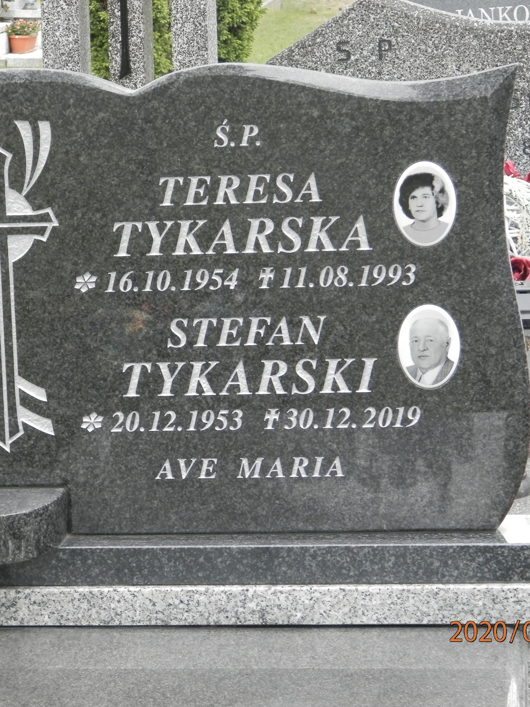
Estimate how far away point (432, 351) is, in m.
4.088
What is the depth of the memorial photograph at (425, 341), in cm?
409.3
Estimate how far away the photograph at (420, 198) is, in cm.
405.3
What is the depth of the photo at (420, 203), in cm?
405.3
